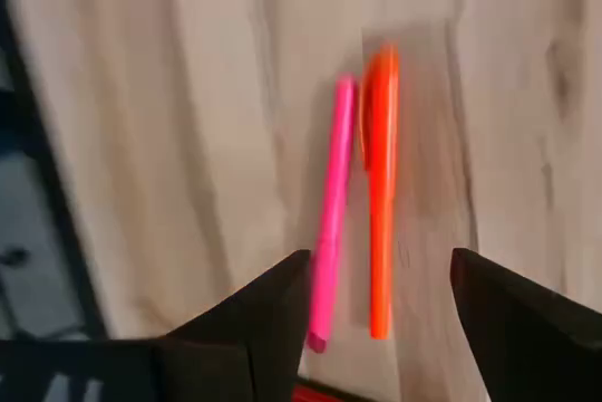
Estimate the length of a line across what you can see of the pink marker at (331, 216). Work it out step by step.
Physical span ≈ 14.1 cm
Edges: (316, 351), (347, 76)
Apparent span = √((347 - 316)² + (351 - 76)²) = 277 px
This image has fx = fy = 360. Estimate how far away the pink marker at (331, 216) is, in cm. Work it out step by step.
Depth = focal length × physical span / apparent span = 360 × 14.1 / 277 = 18.3 cm
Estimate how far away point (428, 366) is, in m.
0.187
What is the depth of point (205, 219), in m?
0.198
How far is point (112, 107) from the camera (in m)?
0.196
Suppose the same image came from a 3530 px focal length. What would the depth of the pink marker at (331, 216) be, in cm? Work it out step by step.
Depth = focal length × physical span / apparent span = 3530 × 14.1 / 277 = 179.7 cm
